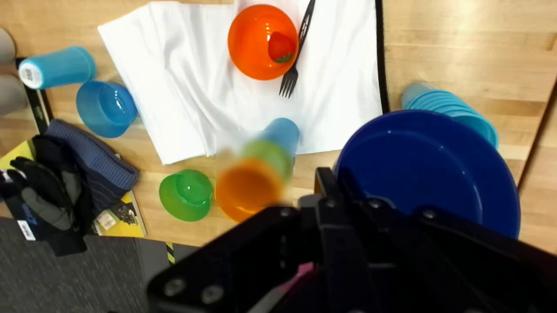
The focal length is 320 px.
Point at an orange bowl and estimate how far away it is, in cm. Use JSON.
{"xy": [262, 20], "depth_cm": 53.2}
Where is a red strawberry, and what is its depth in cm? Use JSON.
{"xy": [281, 44], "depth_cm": 52.4}
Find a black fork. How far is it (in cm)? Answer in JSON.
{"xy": [290, 76], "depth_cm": 57.0}
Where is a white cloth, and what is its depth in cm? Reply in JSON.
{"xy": [200, 100], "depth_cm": 61.9}
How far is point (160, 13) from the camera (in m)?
0.567
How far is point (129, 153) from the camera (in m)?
0.712
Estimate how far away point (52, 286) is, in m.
2.583
